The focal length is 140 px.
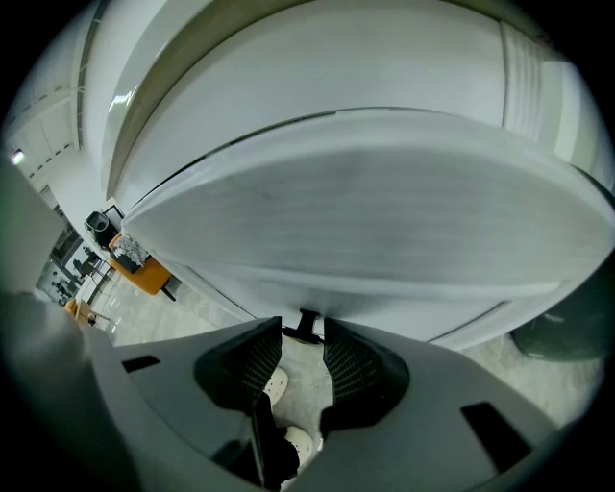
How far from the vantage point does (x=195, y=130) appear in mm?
104

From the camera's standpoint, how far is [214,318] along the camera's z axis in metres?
0.719

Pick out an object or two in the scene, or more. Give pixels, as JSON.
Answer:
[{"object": "small black drawer handle", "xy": [308, 325]}]

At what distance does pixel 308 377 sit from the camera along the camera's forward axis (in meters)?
0.517

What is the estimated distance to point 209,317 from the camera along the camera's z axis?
72.7cm

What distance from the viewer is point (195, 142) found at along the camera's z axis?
0.377ft
